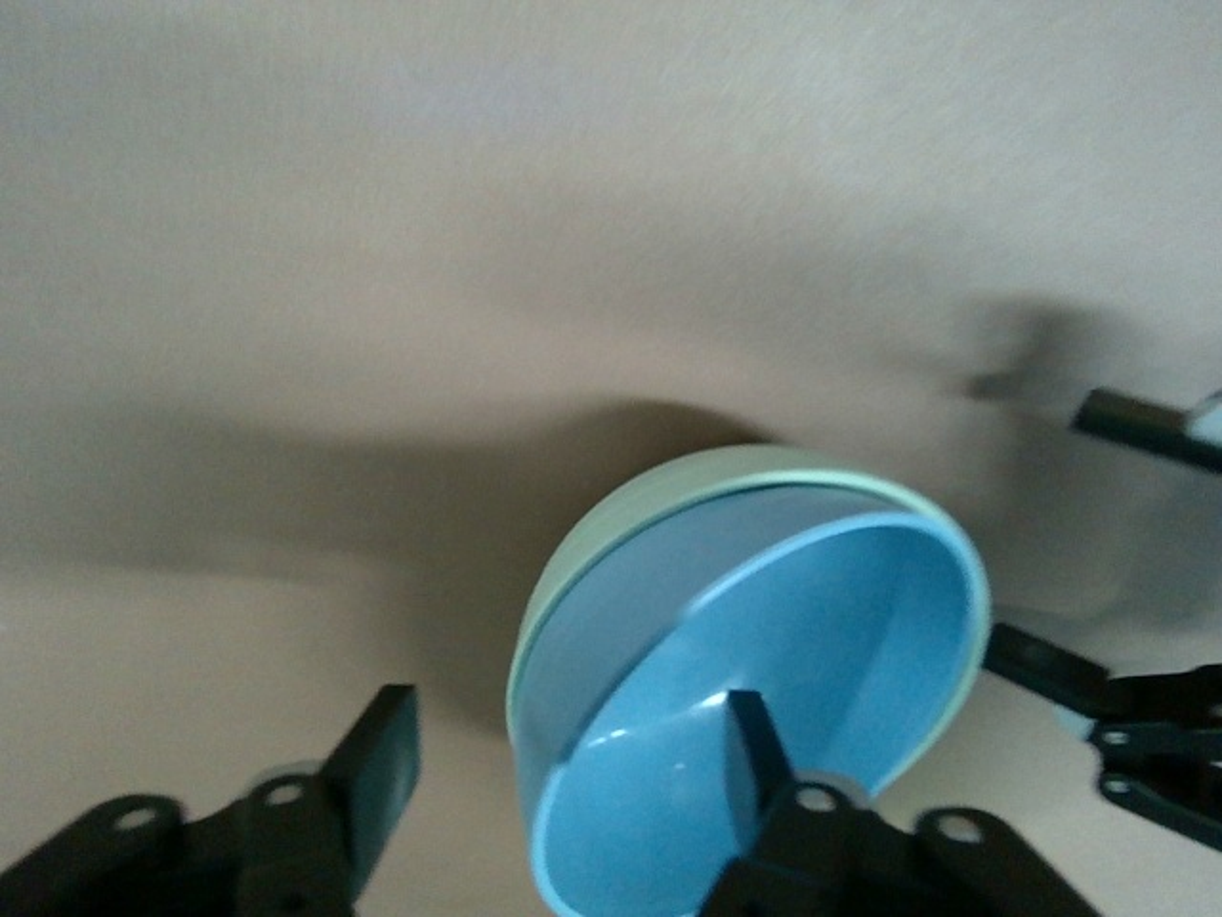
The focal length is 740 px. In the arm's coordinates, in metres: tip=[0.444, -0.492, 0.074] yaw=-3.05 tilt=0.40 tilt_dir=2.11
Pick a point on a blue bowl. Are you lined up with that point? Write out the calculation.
Blue bowl: at (839, 631)
Where the gripper would land: (539, 561)
Error right in the picture ≈ 0.088 m
Error up in the picture ≈ -0.017 m
Picture right, in the arm's axes = (cos(yaw), sin(yaw)) = (cos(-3.05), sin(-3.05)) = (-0.996, -0.091)
Picture up, in the arm's axes = (-sin(yaw), cos(yaw)) = (0.091, -0.996)
Move = error right × picture right + error up × picture up = 0.088 × (-0.996, -0.091) + (-0.017) × (0.091, -0.996) = (-0.089, 0.009) m
Goal = tip + move = (0.444, -0.492) + (-0.089, 0.009) = (0.355, -0.483) m
Length of the move = √((-0.089)² + 0.009²) = 0.089 m
Lined up (within 0.02 m)? 0.089 ≥ 0.02, so no
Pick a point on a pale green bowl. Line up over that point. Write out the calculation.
Pale green bowl: at (631, 526)
Where the gripper would land: (539, 561)
Error right in the picture ≈ 0.019 m
Error up in the picture ≈ 0.040 m
Picture right, in the arm's axes = (cos(yaw), sin(yaw)) = (cos(-3.05), sin(-3.05)) = (-0.996, -0.091)
Picture up, in the arm's axes = (-sin(yaw), cos(yaw)) = (0.091, -0.996)
Move = error right × picture right + error up × picture up = 0.019 × (-0.996, -0.091) + 0.040 × (0.091, -0.996) = (-0.015, -0.042) m
Goal = tip + move = (0.444, -0.492) + (-0.015, -0.042) = (0.429, -0.534) m
Length of the move = √((-0.015)² + (-0.042)²) = 0.045 m
Lined up before the move (within 0.02 m)? 0.045 ≥ 0.02, so no
